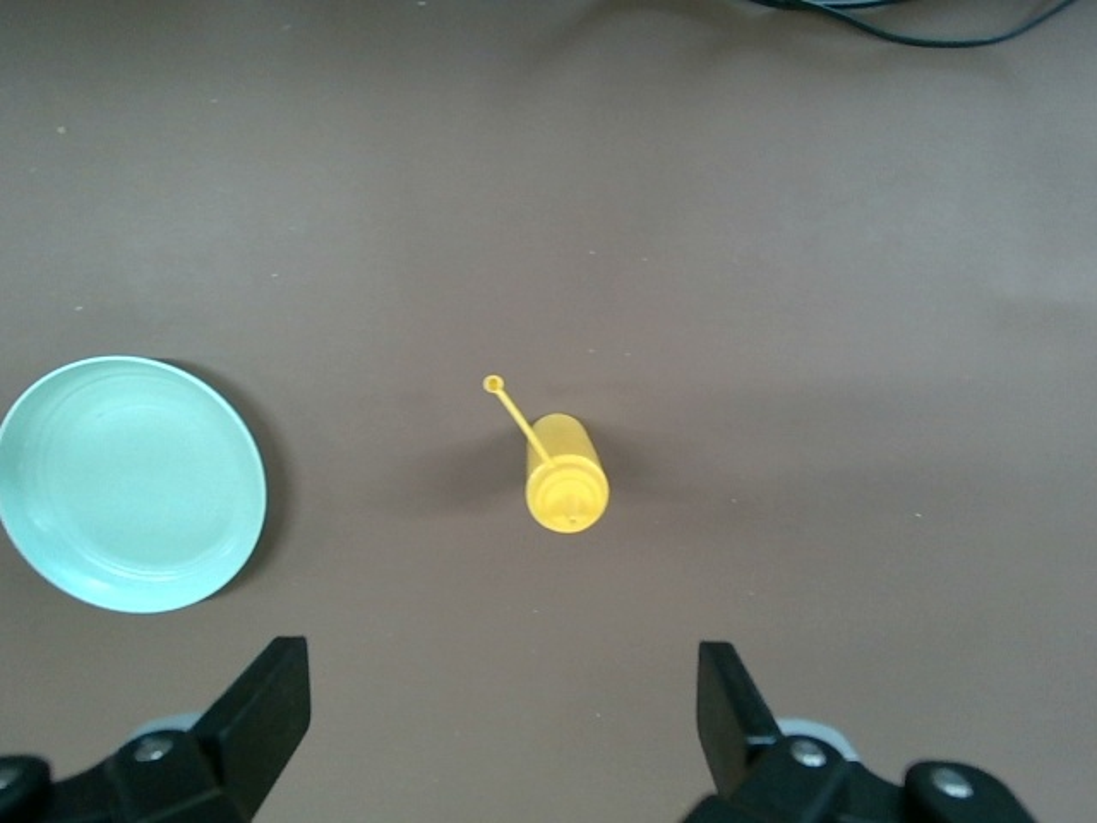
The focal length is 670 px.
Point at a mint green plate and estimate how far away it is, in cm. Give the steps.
Location: (134, 487)
Edge pixels: (132, 357), (132, 611)
Span in the image = 611 - 357 = 254 px
Physical span ≈ 19.8 cm
Distance from the camera = focal length × physical span / span in the image = 670 × 19.8 / 254 = 52.2 cm
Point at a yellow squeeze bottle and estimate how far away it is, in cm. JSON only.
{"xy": [566, 479], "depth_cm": 37.7}
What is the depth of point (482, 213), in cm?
49.2
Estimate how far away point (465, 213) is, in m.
0.491
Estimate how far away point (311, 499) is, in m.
0.524
